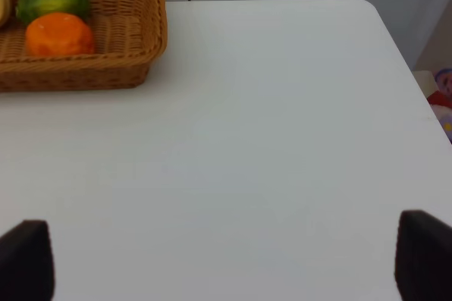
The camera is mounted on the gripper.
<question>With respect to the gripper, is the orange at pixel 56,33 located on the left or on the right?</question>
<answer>Left</answer>
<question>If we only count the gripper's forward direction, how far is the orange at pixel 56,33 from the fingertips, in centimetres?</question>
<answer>40.3 cm</answer>
